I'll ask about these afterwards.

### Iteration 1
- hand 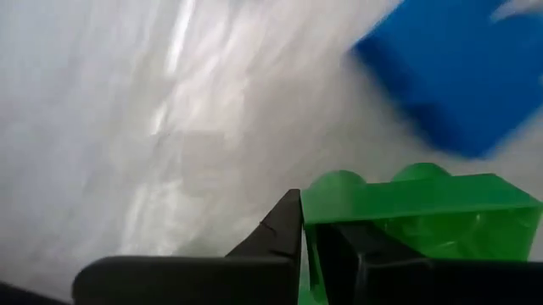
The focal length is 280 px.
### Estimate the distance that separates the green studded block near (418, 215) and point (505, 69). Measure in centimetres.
My estimate is 5.8 centimeters.


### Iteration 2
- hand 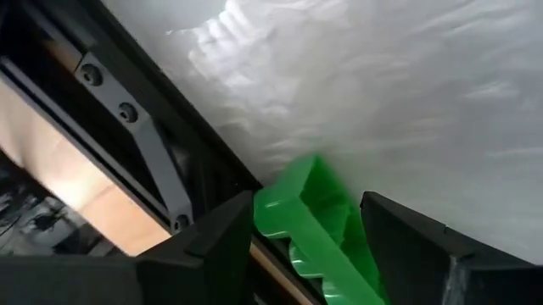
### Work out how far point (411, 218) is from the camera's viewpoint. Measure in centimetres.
Roughly 7.7 centimeters from the viewpoint.

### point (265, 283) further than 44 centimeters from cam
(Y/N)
N

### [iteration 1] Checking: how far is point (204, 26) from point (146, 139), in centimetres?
It comes to 5.8 centimeters.

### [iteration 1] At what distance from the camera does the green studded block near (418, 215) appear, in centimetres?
Close to 8.1 centimeters.

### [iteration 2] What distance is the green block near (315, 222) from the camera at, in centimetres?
It's about 11.3 centimeters away.

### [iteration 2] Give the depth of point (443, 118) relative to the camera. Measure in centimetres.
Somewhere near 10.7 centimeters.

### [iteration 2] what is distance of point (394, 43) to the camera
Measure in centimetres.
Around 9.8 centimeters.

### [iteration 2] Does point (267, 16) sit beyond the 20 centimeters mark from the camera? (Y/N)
N

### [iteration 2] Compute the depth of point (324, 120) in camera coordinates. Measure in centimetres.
12.4 centimeters, roughly.

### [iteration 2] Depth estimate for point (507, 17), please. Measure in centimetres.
8.4 centimeters, roughly.

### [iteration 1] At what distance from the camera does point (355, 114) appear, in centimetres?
It's roughly 12.6 centimeters from the lens.

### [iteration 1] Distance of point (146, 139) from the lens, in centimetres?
Point (146, 139) sits about 12.8 centimeters away.

